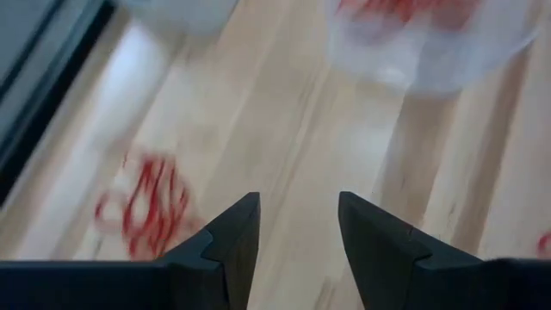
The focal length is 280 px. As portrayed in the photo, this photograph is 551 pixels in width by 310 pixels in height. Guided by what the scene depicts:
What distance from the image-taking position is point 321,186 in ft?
0.778

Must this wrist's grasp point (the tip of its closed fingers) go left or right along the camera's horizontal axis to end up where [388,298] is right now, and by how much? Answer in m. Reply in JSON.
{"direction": "right", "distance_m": 0.018}

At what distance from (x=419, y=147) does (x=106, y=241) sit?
286 mm

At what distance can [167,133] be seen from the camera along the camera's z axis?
265 millimetres

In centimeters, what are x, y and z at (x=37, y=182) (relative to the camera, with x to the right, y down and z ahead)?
(-23.3, 2.5, 26.7)

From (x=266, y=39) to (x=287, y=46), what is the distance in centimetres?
2.3

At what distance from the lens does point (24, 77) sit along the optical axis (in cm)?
28.0

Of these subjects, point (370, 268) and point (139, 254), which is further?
point (139, 254)

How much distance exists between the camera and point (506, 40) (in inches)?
9.73

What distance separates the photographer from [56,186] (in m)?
0.265

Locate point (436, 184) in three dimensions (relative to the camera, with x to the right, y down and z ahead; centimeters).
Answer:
(13.0, 2.2, 22.7)

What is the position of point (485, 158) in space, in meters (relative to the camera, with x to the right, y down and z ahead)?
(0.171, 0.001, 0.227)

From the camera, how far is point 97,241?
24.8cm

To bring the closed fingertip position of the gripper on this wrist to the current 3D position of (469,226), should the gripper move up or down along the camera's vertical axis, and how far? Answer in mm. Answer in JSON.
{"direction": "down", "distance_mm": 36}

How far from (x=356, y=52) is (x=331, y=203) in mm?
142

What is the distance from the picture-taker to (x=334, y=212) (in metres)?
0.231

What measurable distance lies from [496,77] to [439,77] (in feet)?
0.156

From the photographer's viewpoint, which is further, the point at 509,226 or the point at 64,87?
the point at 64,87

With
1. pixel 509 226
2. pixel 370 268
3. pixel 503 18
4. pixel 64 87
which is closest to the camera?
pixel 370 268

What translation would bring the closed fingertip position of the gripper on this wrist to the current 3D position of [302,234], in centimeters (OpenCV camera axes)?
(1.1, 4.5, 12.1)

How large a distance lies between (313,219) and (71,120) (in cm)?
25.9

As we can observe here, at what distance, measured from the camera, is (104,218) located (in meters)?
0.252

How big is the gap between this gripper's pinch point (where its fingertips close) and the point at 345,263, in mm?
137

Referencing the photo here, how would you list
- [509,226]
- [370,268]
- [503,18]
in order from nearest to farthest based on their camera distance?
[370,268] < [509,226] < [503,18]

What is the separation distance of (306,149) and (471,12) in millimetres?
201

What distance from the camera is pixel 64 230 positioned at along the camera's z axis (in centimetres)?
25.4

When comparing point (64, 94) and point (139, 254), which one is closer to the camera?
point (139, 254)
